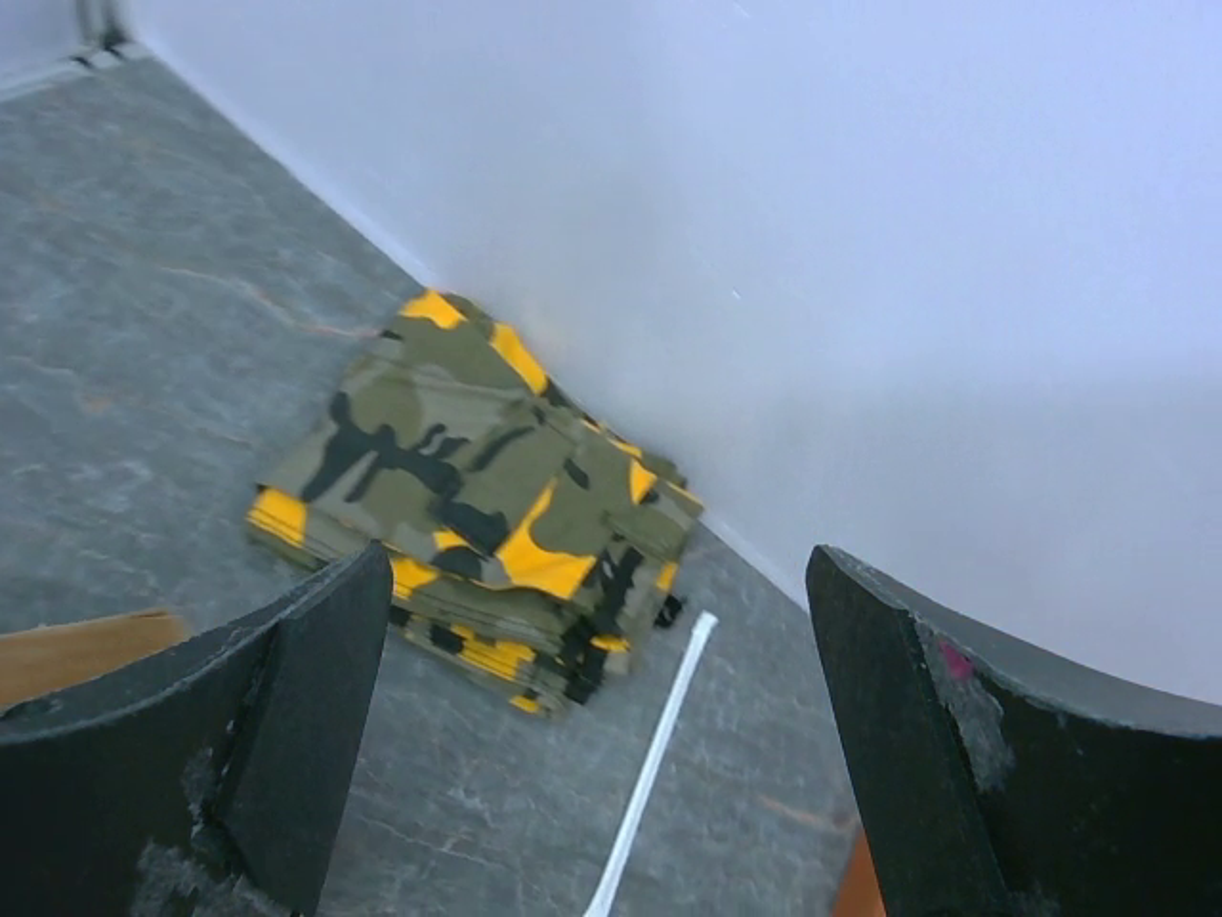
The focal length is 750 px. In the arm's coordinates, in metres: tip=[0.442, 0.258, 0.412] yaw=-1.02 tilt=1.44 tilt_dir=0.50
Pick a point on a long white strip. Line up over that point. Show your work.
Long white strip: at (613, 877)
Where the gripper would land: (354, 813)
Error right in the picture ≈ 0.174 m
Error up in the picture ≈ -0.032 m
Picture right, in the arm's axes = (cos(yaw), sin(yaw)) = (cos(-1.02), sin(-1.02)) = (0.523, -0.852)
Picture up, in the arm's axes = (-sin(yaw), cos(yaw)) = (0.852, 0.523)
Move = error right · picture right + error up · picture up = 0.174 · (0.523, -0.852) + (-0.032) · (0.852, 0.523) = (0.064, -0.165) m
New position = tip + move = (0.442, 0.258) + (0.064, -0.165) = (0.506, 0.093) m
Distance to move = √(0.064² + (-0.165)²) = 0.177 m
Lined up before the move (within 0.02 m)? 0.177 ≥ 0.02, so no
